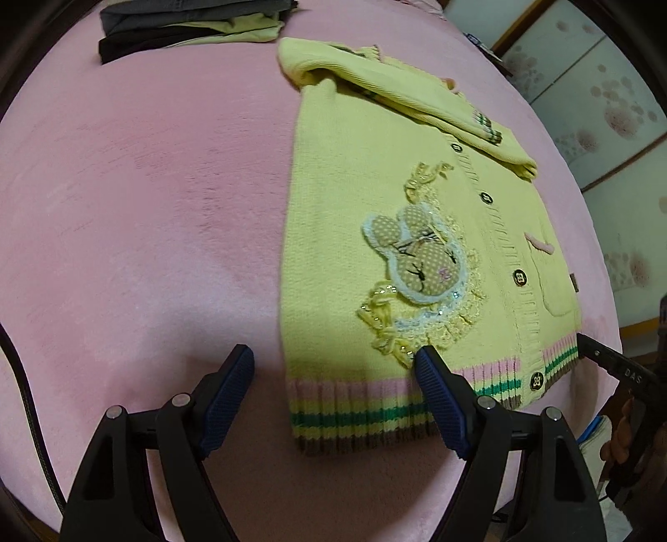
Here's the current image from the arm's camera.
Looking through the camera, the spot at pixel column 269, row 374 is about four inches away.
Along the camera's viewing axis, the spot at pixel column 150, row 114 is five inches out.
Along the camera's viewing axis, the spot at pixel column 209, row 111 is five inches out.
